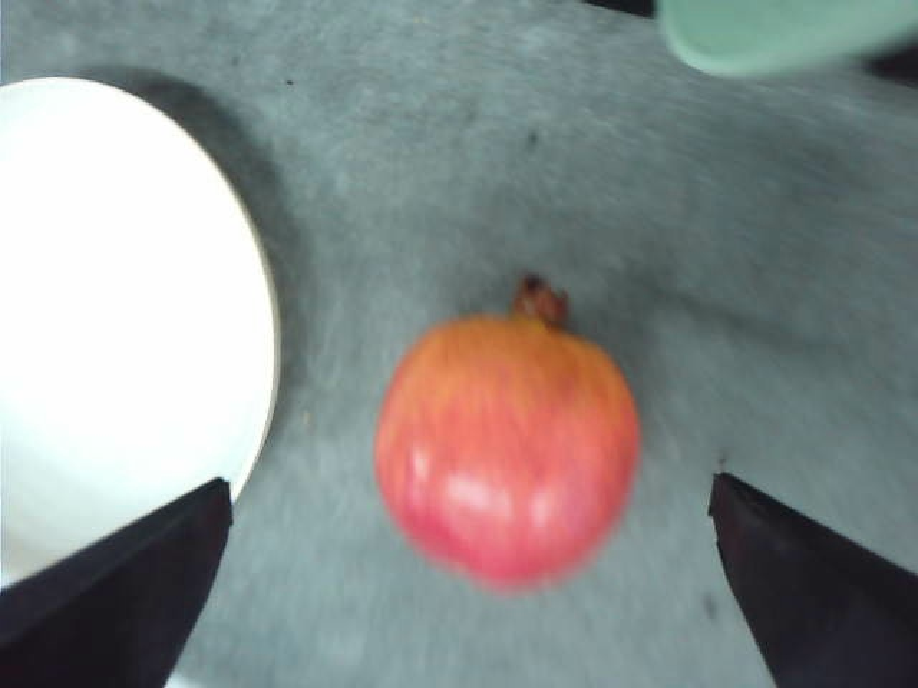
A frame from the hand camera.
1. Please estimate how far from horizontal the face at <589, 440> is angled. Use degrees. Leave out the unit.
39
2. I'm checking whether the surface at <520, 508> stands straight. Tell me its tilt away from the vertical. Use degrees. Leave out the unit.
73
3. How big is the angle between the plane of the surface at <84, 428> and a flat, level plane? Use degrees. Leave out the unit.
1
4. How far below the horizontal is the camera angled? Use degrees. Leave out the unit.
73
